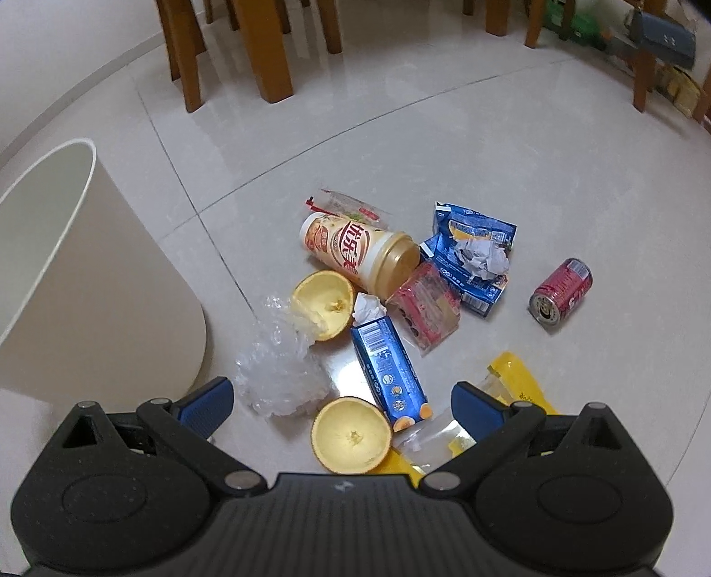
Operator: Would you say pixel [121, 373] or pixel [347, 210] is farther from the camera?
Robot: Pixel [347, 210]
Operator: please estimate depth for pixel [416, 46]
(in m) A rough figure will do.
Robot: About 0.79 m
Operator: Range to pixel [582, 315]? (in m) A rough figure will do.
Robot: About 0.38 m
